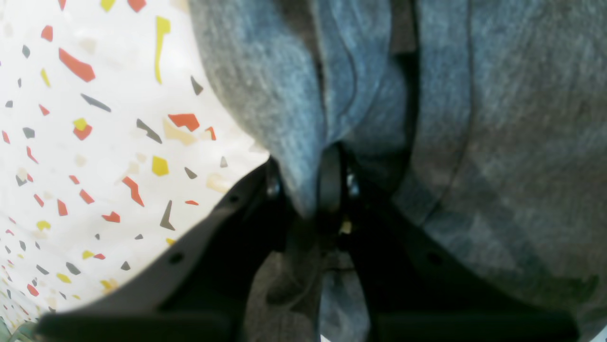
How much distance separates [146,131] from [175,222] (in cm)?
6.4

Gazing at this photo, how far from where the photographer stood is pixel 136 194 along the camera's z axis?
0.174 m

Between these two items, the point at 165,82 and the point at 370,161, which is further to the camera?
the point at 165,82

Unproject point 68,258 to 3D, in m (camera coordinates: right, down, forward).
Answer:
(-0.204, 0.072, 0.216)

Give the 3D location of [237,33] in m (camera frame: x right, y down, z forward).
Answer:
(-0.023, -0.045, 0.082)

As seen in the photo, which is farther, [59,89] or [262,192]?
[59,89]

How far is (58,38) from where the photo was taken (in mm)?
136

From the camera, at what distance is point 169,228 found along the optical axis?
18.1 centimetres

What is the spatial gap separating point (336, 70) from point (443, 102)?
43mm

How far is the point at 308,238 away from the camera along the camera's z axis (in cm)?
9.8

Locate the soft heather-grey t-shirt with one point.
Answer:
(530, 142)

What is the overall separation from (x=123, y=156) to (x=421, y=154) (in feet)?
0.565

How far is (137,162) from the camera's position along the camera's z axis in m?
0.162

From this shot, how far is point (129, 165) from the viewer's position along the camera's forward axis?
16.4 centimetres

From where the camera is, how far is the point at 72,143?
165 mm

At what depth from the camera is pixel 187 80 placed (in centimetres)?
13.4

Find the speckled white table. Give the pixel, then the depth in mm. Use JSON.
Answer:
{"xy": [109, 156], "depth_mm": 164}

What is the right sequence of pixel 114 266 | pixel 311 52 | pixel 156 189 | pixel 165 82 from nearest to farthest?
pixel 311 52, pixel 165 82, pixel 156 189, pixel 114 266
